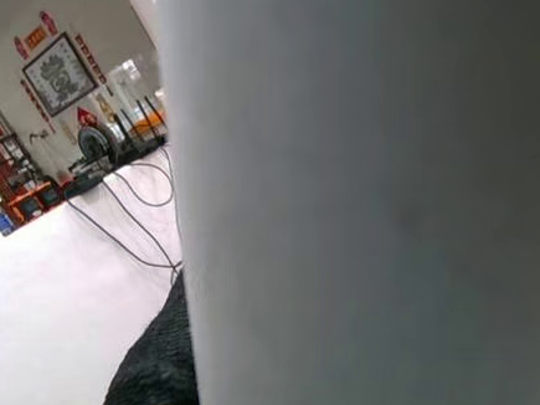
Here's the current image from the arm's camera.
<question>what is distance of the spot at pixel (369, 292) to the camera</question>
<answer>0.053 m.</answer>
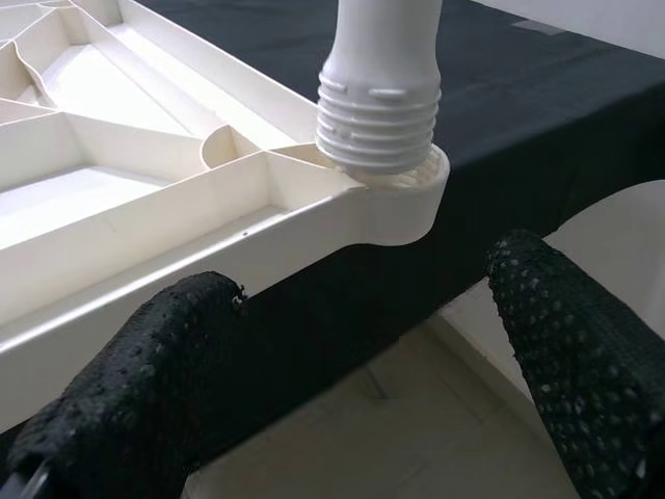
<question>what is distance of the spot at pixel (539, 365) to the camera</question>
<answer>0.078 m.</answer>
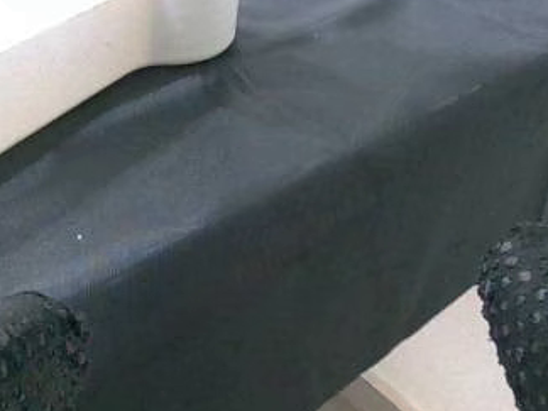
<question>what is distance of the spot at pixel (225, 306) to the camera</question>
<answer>0.224 m.</answer>
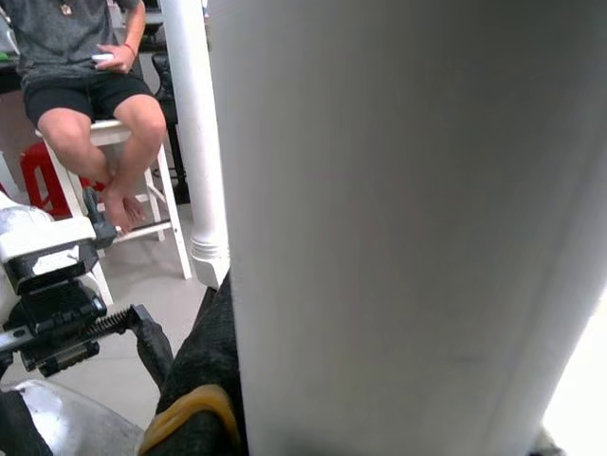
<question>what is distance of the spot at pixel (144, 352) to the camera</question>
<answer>0.263 m.</answer>
